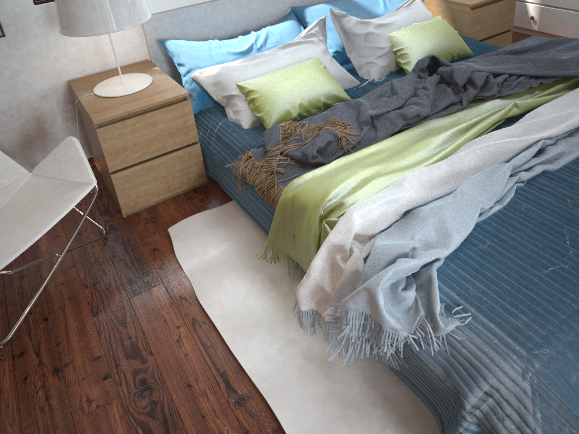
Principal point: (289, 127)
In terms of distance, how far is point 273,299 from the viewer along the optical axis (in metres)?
1.77

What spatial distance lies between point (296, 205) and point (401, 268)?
0.52 meters

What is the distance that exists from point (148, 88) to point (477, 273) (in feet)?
5.33

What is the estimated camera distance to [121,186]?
2218 millimetres

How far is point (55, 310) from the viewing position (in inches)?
72.3

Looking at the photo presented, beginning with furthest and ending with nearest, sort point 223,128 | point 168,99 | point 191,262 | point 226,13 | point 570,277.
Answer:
point 226,13 > point 223,128 > point 168,99 > point 191,262 > point 570,277

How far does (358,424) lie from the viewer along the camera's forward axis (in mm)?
1326

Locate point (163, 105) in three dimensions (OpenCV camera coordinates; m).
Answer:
(-0.57, -0.10, 2.21)

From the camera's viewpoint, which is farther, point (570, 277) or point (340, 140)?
point (340, 140)

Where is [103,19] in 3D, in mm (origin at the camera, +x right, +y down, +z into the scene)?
(-776, -450, 2055)

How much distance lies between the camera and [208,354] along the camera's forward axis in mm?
1604

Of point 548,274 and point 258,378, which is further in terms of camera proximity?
point 258,378

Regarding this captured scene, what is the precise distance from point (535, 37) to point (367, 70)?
0.96 meters

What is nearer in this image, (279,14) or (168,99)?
(168,99)

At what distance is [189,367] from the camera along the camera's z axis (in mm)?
1568

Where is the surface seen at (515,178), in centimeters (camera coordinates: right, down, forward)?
(78, 18, 170)

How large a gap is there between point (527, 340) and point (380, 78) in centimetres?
168

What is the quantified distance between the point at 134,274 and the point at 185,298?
10.7 inches

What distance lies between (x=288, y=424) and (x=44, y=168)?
1.42 meters

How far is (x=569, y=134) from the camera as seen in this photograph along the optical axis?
2004mm

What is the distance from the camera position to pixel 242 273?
6.16 feet

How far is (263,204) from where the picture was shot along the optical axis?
76.6 inches

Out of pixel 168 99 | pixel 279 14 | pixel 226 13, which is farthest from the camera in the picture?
pixel 279 14
